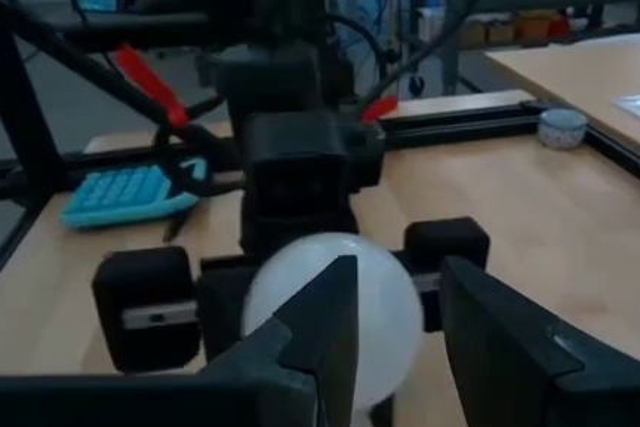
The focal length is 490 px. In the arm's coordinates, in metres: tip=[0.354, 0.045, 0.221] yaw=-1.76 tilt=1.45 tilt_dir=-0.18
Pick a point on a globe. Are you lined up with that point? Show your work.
Globe: pixel (388, 319)
Where the gripper would land, going straight down: below the image
Offset right in the image ≈ -0.004 m
Offset up in the image ≈ 0.022 m
Image right, in the arm's axes = (cos(yaw), sin(yaw)) = (cos(-1.76), sin(-1.76)) = (-0.188, -0.982)
Image up, in the arm's axes = (-sin(yaw), cos(yaw)) = (0.982, -0.188)
Move = offset right × image right + offset up × image up = -0.004 × (-0.188, -0.982) + 0.022 × (0.982, -0.188) = (0.022, 0.000) m
Goal = tip + move = (0.354, 0.045) + (0.022, 0.000) = (0.376, 0.045) m
Distance to move = √(0.022² + 0.000²) = 0.022 m
Lined up (within 0.02 m)? 0.022 ≥ 0.02, so no
